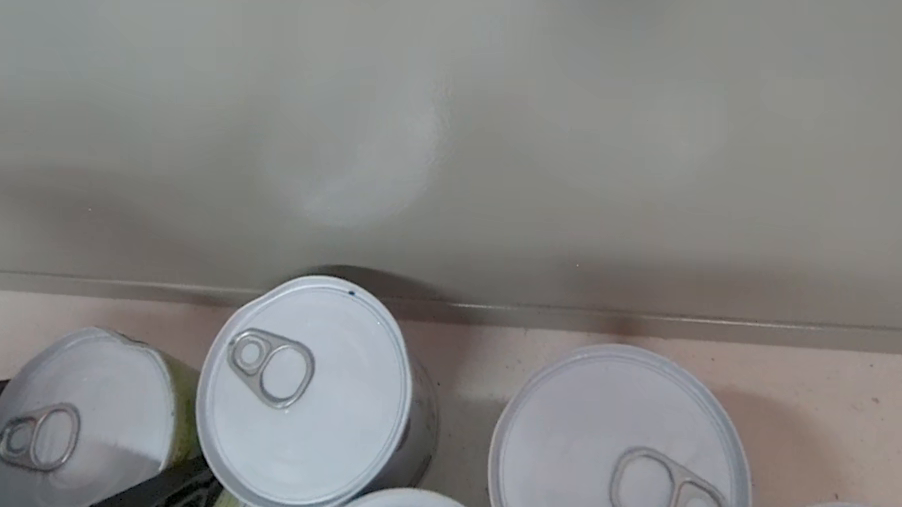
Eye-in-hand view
The can at <315, 390> is approximately 77 mm in width.
The image puts the can at <315, 390> at a depth of 228 mm.
